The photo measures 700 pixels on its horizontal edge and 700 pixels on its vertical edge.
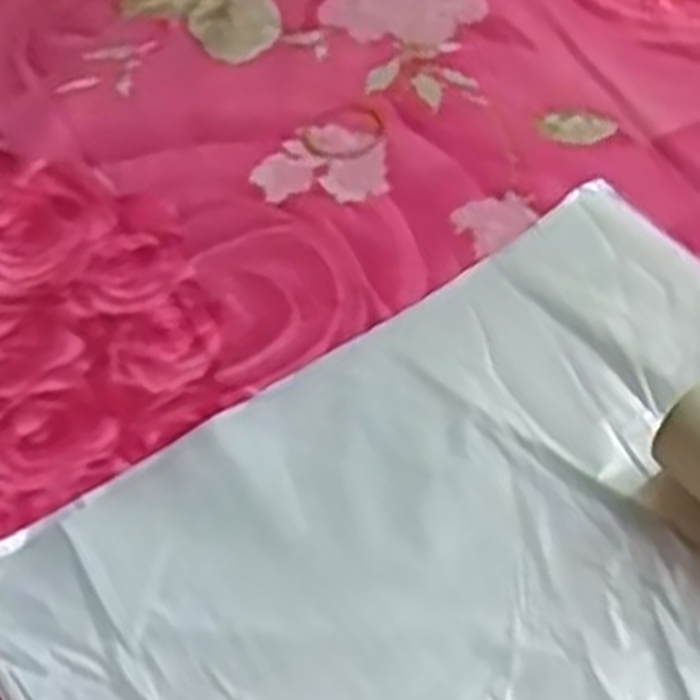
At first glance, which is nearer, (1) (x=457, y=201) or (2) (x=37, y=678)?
(2) (x=37, y=678)

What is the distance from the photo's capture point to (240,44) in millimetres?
634

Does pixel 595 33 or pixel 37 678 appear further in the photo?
pixel 595 33

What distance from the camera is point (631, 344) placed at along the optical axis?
475 mm

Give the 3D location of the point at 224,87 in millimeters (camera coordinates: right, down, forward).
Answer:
(-60, -127, 610)

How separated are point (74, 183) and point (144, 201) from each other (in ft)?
0.119

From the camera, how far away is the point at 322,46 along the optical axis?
2.055ft

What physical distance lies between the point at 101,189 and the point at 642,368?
0.260 meters

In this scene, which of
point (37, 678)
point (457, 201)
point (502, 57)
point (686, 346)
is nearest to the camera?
point (37, 678)

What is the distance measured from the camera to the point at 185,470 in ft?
1.519

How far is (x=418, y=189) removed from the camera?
21.79 inches

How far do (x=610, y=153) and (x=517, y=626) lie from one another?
0.246 m

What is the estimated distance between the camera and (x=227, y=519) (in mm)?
444

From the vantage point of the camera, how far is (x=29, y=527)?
454 mm

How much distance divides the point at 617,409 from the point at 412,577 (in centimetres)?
10.1

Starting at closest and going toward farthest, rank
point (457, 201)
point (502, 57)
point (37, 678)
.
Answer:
1. point (37, 678)
2. point (457, 201)
3. point (502, 57)

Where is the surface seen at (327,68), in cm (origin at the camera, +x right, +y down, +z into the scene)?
(-1.1, -13.8, 61.3)

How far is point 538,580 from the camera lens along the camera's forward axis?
1.370 ft

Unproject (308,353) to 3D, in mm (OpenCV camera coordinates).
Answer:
(-16, 2, 500)

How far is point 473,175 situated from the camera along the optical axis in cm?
55.3

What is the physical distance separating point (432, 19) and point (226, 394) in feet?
0.815

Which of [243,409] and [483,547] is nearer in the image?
[483,547]

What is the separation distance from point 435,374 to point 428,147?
0.139 m
